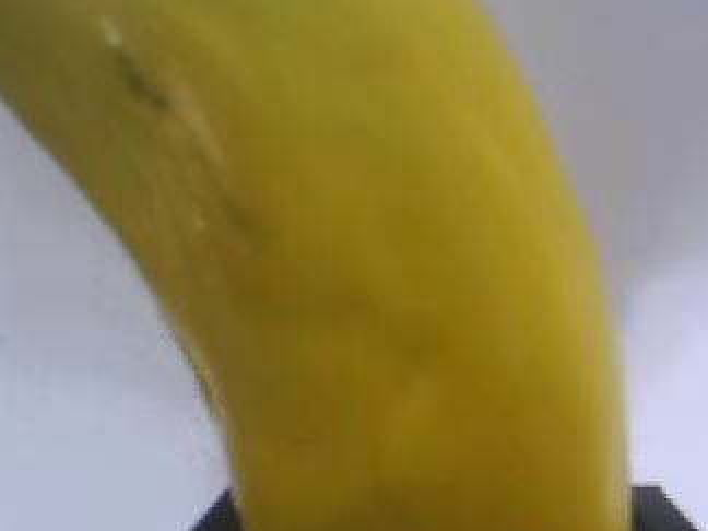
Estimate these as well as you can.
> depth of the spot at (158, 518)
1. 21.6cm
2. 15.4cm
2
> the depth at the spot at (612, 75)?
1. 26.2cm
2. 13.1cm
2
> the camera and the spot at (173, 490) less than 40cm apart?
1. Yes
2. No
1
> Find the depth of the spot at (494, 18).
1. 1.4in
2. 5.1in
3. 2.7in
2
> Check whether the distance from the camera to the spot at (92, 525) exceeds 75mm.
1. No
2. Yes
2
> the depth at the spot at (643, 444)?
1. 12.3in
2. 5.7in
2
